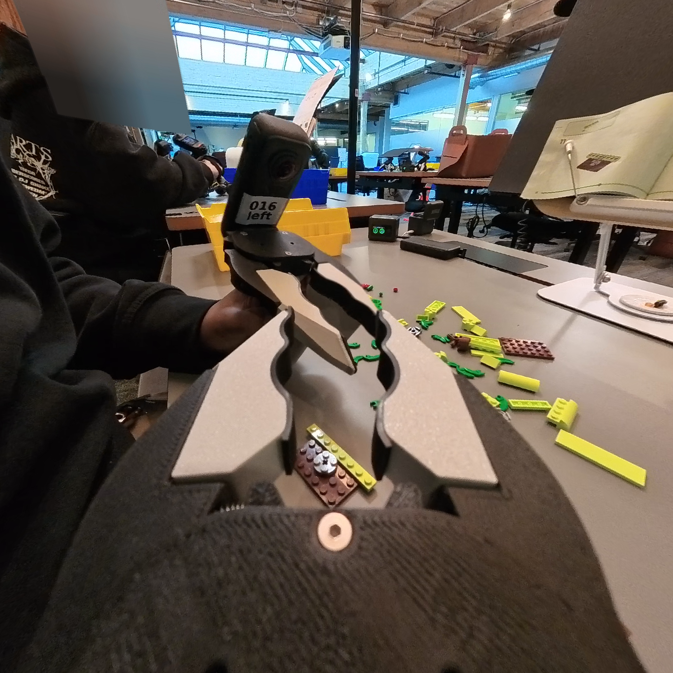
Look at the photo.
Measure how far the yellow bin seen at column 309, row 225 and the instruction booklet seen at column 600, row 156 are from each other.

My estimate is 44.0 cm.

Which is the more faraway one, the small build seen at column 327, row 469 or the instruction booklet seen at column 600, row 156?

The instruction booklet is further.

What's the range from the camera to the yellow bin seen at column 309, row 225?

57.4 cm.

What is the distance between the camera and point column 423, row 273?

About 54.3 cm from the camera.

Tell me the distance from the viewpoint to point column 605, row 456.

It's about 19.9 cm away.

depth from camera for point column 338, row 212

Close to 58.7 cm.

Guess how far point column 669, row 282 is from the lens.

Estimated at 230.6 cm.

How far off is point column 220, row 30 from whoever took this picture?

489.1 cm.

